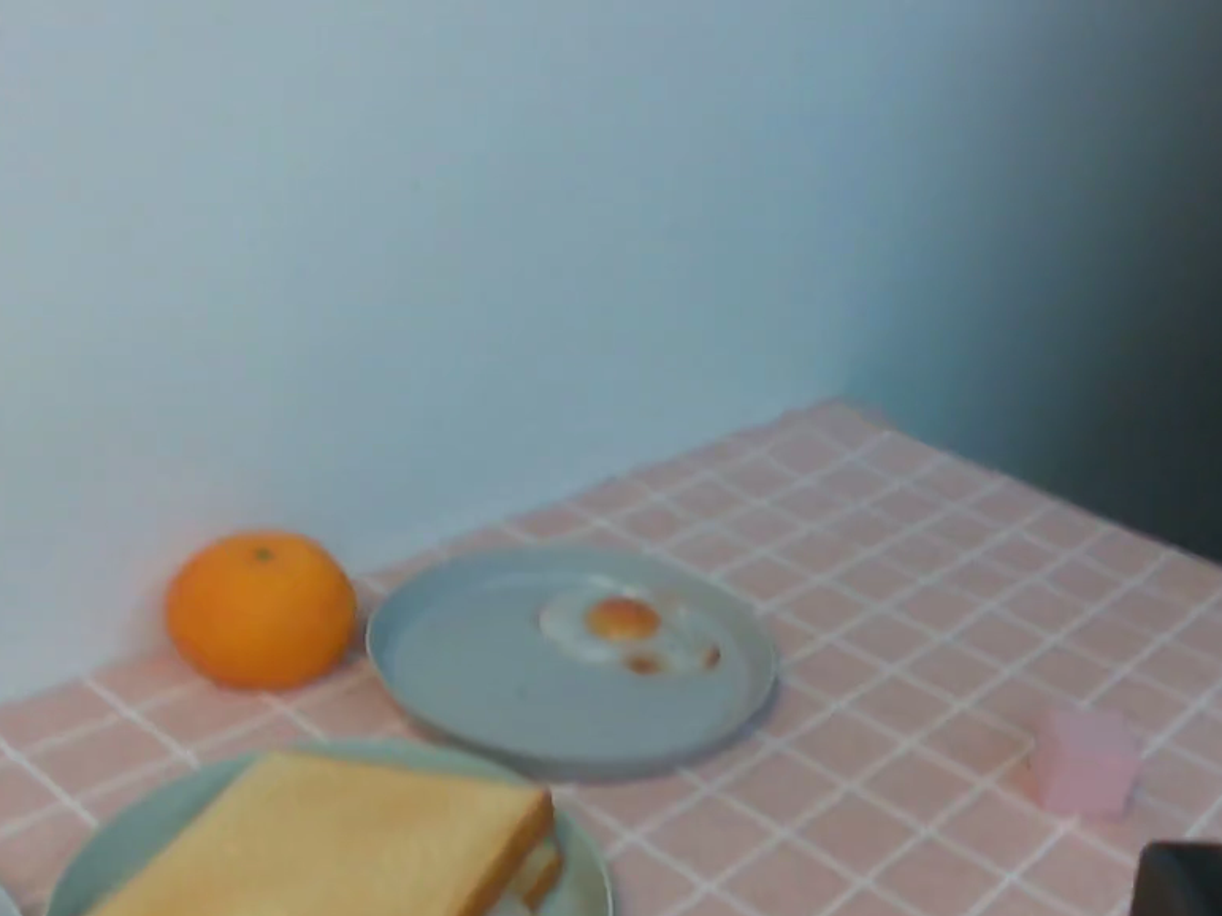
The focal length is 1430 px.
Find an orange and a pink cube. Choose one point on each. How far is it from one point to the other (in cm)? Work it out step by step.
Orange: pixel (259, 599), depth: about 60.7 cm
Pink cube: pixel (1089, 758), depth: about 60.0 cm
Offset across the image: about 35.6 cm
Depth offset = 60.7 - 60.0 = 0.7 cm
Total distance = sqrt(offset across the image^2 + depth offset^2) = sqrt(35.6^2 + 0.7^2) = 35.6 cm
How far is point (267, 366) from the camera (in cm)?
63.6
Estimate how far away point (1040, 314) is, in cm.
117.0
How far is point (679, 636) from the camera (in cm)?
69.9
